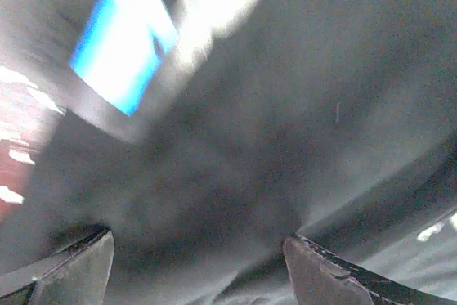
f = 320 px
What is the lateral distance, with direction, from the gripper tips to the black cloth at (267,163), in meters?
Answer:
My estimate is 0.028 m to the right.
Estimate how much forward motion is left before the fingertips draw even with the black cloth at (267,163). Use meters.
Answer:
About 0.014 m.
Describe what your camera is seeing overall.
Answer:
Dark, blackish cloth with soft folds fills most of the view, and the tips of my gripper show along the bottom edge. At the upper left there is a blurry object with a bright blue and white patch, and a reddish-brown area with bright glare shows at the left edge.
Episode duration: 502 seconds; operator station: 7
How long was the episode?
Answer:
502 seconds
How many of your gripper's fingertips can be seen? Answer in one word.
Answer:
Two
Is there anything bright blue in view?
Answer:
Yes, there is a bright blue patch on a blurry object at the upper left.
